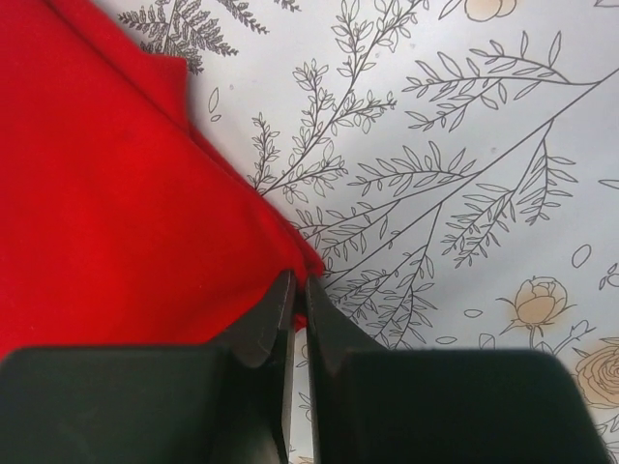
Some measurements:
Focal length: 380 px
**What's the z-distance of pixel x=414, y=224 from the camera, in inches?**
5.3in

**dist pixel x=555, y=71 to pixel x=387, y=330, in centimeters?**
10.4cm

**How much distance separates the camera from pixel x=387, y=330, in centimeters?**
15.2cm

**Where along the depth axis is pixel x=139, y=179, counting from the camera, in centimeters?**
14.0cm

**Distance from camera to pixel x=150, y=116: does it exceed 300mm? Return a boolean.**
false

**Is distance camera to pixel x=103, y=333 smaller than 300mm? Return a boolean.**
true

